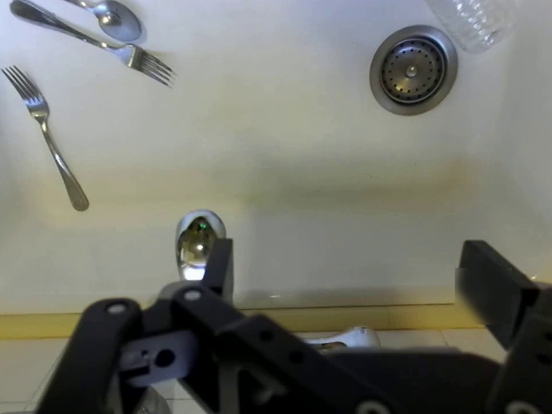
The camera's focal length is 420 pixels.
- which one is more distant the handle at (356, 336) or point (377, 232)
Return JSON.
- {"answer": "point (377, 232)"}
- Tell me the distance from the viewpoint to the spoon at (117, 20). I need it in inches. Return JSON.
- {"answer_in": 20.0}
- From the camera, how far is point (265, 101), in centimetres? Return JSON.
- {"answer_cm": 56.6}
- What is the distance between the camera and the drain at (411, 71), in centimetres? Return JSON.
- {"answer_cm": 56.1}
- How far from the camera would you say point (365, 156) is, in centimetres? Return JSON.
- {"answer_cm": 60.2}
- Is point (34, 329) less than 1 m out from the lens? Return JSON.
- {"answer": true}
